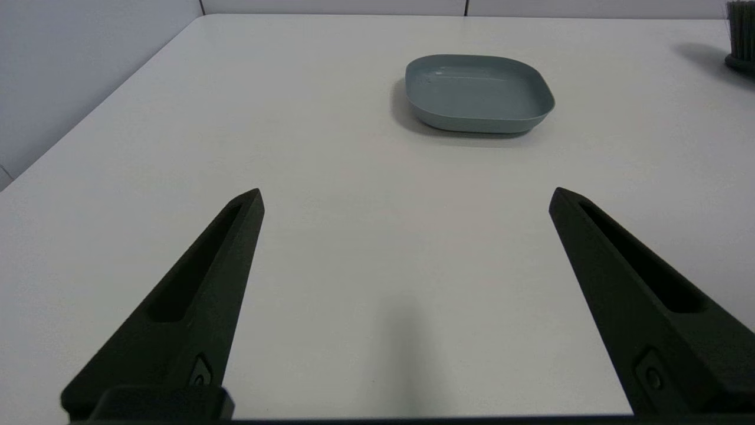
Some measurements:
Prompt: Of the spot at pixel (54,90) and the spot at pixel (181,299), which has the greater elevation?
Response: the spot at pixel (181,299)

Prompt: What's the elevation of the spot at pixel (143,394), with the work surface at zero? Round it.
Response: 5 in

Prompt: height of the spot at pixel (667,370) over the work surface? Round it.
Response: 4 in

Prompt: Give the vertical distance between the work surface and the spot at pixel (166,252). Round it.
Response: 0 in

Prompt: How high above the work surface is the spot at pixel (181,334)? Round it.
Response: 5 in

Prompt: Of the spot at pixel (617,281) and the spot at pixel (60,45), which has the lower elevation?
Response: the spot at pixel (60,45)

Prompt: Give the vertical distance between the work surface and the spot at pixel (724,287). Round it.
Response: 0 in

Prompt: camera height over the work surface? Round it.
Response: 7 in

